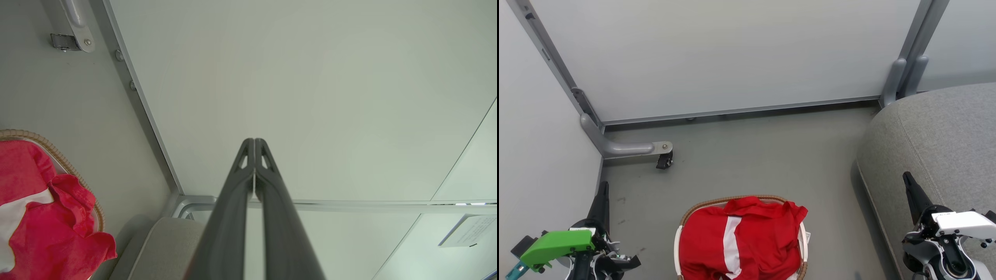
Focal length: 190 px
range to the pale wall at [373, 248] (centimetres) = 102.4
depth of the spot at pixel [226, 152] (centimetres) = 74.4
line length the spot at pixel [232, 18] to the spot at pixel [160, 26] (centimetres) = 20.3
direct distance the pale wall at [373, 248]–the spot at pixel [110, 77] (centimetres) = 146.4
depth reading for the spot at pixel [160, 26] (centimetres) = 51.2
